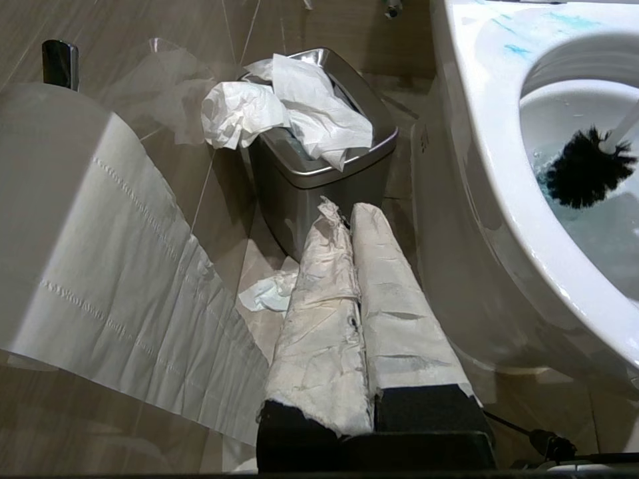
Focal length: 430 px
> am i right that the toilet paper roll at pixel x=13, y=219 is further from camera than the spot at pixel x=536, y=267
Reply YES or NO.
NO
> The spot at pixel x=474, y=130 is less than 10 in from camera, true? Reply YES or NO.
NO
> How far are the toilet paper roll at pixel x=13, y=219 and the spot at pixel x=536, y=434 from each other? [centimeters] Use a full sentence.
The Euclidean distance from the toilet paper roll at pixel x=13, y=219 to the spot at pixel x=536, y=434 measures 66.4 cm.
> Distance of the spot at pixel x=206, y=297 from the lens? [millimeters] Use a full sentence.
The spot at pixel x=206, y=297 appears at a camera distance of 304 mm.
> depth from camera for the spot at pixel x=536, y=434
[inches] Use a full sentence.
The range from the camera to the spot at pixel x=536, y=434 is 23.6 in.
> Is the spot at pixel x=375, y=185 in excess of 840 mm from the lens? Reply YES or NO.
NO
